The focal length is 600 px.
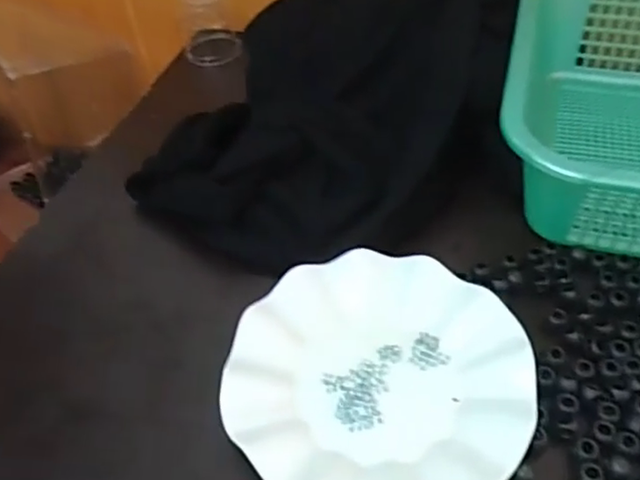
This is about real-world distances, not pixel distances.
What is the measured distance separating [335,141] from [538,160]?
147mm

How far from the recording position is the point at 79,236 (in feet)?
1.61

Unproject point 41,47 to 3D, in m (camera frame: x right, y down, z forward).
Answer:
(-0.374, -0.258, 0.801)

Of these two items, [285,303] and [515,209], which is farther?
[515,209]

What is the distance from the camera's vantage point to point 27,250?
47.6 cm

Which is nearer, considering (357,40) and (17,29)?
(357,40)

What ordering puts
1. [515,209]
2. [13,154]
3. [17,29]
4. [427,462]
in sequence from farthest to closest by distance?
[13,154] > [17,29] > [515,209] > [427,462]

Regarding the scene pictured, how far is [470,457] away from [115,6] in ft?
2.18

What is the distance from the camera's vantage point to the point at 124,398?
398 millimetres

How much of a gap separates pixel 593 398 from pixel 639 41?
14.60 inches

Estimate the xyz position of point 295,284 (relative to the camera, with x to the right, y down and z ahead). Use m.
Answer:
(-0.018, 0.031, 0.422)

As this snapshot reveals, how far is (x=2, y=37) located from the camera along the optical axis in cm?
78.8

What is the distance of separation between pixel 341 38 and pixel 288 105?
73 millimetres

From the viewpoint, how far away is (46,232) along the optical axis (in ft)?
1.61

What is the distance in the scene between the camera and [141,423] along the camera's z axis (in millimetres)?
388

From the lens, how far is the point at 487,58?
0.48 meters

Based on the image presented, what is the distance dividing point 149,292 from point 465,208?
250mm

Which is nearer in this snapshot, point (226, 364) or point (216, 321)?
point (226, 364)

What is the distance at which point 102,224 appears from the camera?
501mm

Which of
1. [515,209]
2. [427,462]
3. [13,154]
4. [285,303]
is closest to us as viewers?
[427,462]

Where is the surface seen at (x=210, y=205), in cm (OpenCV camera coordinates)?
(-8.6, -2.7, 47.1)

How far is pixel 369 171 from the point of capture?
453 mm

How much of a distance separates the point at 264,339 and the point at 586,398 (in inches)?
8.02
